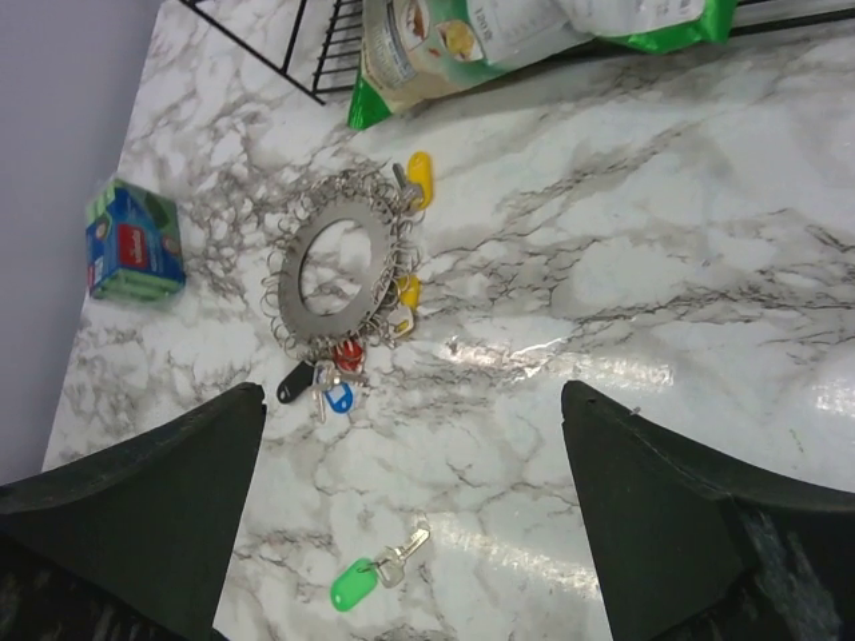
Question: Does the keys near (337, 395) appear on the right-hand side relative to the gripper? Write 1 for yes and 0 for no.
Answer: 0

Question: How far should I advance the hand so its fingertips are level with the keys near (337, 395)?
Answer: About 0.144 m, forward only.

